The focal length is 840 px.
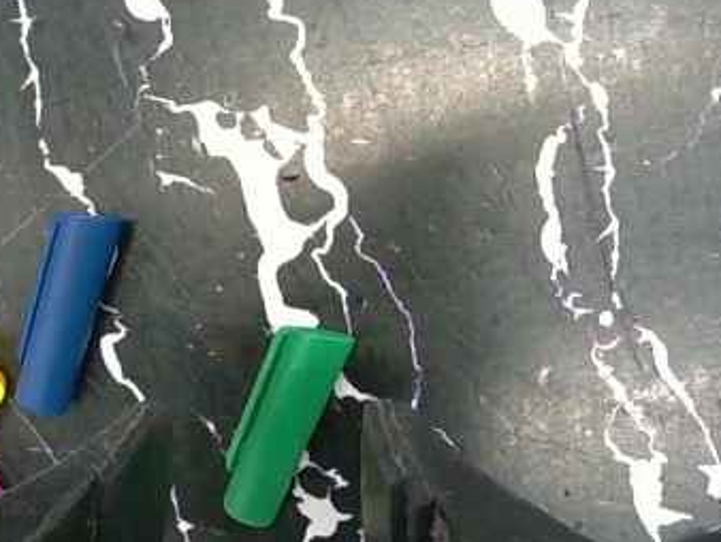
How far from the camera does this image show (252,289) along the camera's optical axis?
165 mm

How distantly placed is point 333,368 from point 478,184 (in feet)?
0.144

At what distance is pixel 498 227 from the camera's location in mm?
161

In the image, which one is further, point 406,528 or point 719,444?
point 719,444

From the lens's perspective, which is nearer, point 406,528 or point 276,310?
point 406,528

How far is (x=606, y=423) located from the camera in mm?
164

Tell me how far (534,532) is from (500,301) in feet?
0.266

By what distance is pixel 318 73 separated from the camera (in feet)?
0.525

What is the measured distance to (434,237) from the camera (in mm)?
162

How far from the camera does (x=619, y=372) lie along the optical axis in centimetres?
16.3

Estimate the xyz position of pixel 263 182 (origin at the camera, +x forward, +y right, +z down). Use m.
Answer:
(0.163, -0.019, -0.017)

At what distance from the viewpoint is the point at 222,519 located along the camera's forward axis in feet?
0.558

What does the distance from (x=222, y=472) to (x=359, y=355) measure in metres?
0.038

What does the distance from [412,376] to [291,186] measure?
44 millimetres

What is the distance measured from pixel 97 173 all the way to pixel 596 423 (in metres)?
0.109

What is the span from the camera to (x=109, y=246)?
6.23 inches

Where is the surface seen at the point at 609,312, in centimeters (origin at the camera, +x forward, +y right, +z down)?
(16.2, 4.7, 0.8)

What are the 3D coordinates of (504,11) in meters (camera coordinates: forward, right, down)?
(0.157, 0.026, -0.047)

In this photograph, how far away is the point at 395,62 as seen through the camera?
15.9cm

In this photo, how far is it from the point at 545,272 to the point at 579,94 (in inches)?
1.30
